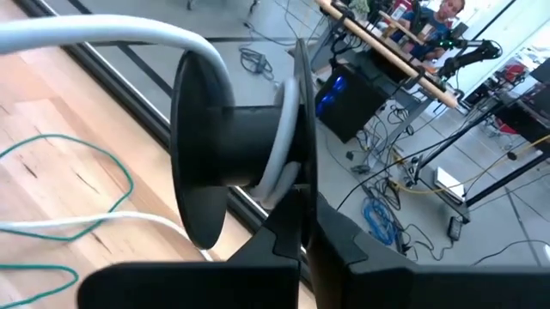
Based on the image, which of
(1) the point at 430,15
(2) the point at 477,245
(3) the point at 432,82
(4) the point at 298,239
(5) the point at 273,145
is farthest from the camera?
(2) the point at 477,245

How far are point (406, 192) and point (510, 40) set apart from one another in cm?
266.8

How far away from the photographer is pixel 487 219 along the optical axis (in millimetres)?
2780

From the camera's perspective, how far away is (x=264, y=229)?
7.3 centimetres

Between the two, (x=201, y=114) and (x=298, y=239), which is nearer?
(x=298, y=239)

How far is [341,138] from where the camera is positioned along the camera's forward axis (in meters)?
2.401

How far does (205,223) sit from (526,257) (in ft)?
11.741

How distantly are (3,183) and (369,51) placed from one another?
7.610ft

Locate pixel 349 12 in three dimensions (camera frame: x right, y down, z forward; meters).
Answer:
(0.519, -1.020, 1.956)

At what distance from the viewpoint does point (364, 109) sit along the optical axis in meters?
2.222

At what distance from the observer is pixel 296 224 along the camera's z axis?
7.6 cm

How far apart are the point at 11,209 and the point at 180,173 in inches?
9.39

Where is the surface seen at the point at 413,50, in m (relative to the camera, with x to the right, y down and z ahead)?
(1.023, -0.789, 2.049)

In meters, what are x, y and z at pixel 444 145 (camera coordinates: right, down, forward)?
(1.443, -0.091, 2.359)

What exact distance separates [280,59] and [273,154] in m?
2.991

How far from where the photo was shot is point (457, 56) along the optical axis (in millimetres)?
2025

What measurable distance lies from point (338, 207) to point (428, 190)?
3.864ft

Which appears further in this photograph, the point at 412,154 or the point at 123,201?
the point at 412,154

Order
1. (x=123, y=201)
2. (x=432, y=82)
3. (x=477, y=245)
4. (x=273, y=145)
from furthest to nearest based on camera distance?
(x=477, y=245) → (x=432, y=82) → (x=123, y=201) → (x=273, y=145)

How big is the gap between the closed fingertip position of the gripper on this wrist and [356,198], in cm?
186.0

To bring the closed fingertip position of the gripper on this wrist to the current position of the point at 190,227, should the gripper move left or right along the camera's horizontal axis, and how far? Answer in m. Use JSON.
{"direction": "left", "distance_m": 0.039}

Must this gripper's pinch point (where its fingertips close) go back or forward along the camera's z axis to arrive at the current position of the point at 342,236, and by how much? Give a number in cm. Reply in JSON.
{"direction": "back", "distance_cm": 3.9}

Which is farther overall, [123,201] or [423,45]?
[423,45]

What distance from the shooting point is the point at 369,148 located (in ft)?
7.968

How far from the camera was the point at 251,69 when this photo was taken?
2.403 meters

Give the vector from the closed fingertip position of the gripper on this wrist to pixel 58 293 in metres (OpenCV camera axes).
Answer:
(-0.175, 0.085, 0.098)

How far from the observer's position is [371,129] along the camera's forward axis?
248.5 cm
